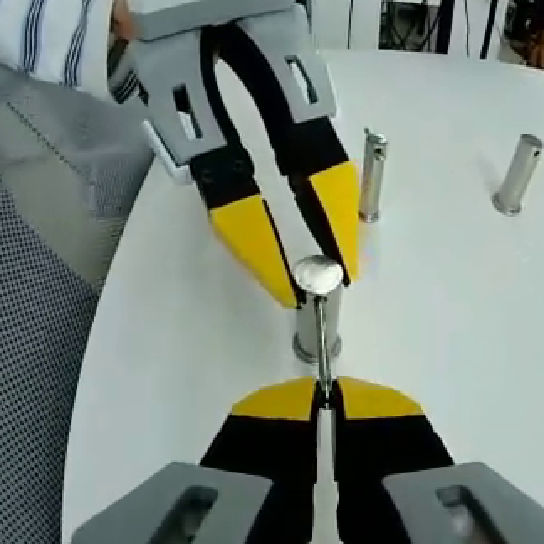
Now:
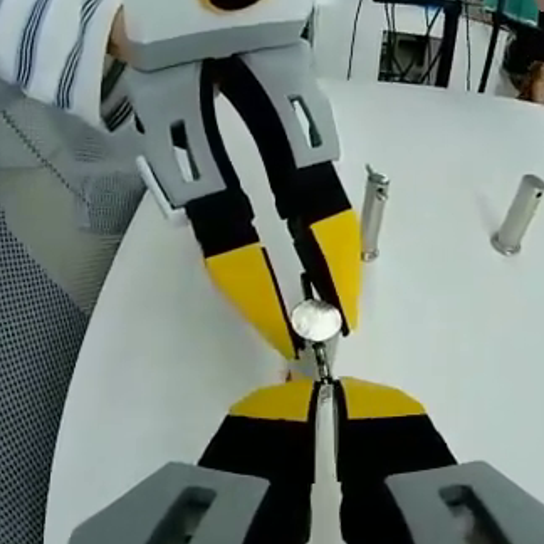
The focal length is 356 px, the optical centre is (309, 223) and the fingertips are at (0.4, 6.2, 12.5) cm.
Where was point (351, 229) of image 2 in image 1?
[350, 183]
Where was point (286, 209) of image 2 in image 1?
[286, 165]
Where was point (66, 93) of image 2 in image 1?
[73, 70]
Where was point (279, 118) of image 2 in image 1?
[276, 78]
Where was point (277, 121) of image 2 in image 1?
[275, 81]
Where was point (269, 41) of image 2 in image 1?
[264, 6]
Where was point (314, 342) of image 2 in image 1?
[316, 295]
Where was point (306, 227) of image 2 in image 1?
[305, 180]
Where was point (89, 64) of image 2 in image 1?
[94, 41]
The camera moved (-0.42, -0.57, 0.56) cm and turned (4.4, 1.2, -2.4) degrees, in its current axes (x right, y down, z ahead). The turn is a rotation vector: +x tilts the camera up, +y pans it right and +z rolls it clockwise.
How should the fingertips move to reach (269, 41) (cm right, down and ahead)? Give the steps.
In image 1: (264, 6)
Lens distortion: too large to triangulate
Estimated depth ≈ 13.6 cm
Right of the camera ≈ -1.7 cm
Down from the camera ≈ -7.7 cm
Offset = (right, down, depth) - fingertips = (-1.7, -7.7, 13.6) - (0.4, 6.2, 12.5) = (-2.1, -13.9, 1.1) cm
Between the fingers? no
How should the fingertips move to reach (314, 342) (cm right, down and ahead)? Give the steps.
In image 1: (316, 295)
Lens distortion: too large to triangulate
Estimated depth ≈ 12.6 cm
Right of the camera ≈ 0.2 cm
Down from the camera ≈ 4.4 cm
Offset = (right, down, depth) - fingertips = (0.2, 4.4, 12.6) - (0.4, 6.2, 12.5) = (-0.2, -1.8, 0.1) cm
Between the fingers? maybe
